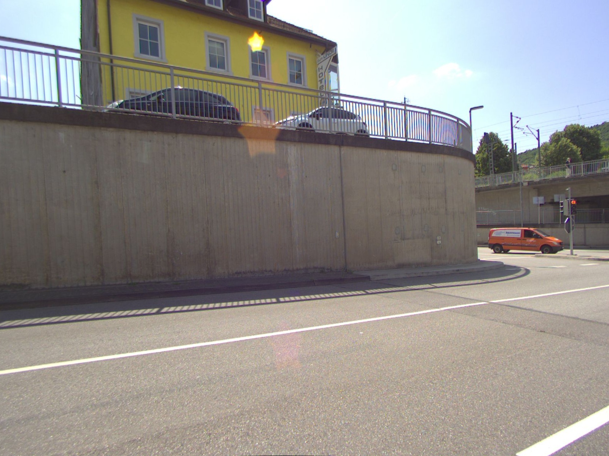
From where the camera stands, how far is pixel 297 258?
1108 cm

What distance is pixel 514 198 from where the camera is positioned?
4086 centimetres

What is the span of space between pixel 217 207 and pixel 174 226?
120 cm

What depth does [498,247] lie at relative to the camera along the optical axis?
3118 cm

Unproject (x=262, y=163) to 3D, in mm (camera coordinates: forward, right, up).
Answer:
(10485, -1195, 1754)

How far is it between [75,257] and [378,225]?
9.05 meters

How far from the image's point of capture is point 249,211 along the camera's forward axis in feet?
33.4

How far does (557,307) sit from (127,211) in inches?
361

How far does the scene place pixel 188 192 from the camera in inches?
366

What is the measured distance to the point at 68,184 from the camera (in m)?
7.86

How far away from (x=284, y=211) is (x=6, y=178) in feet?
21.3

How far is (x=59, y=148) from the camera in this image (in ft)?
25.5

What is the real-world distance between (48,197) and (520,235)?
29992 mm

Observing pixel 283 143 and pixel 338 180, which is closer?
pixel 283 143

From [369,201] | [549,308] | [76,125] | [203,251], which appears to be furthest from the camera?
[369,201]

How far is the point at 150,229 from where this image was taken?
8797mm

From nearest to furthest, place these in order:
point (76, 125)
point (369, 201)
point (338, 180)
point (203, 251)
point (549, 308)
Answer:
point (549, 308) → point (76, 125) → point (203, 251) → point (338, 180) → point (369, 201)

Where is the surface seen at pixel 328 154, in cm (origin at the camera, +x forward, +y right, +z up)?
(1172, 73, 220)

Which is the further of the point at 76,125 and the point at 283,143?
the point at 283,143

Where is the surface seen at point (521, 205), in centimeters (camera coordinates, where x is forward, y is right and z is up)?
(4039, 2266, 226)

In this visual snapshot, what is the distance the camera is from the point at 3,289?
23.5ft

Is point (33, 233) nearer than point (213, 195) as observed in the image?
Yes

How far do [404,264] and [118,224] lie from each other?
9.49 m
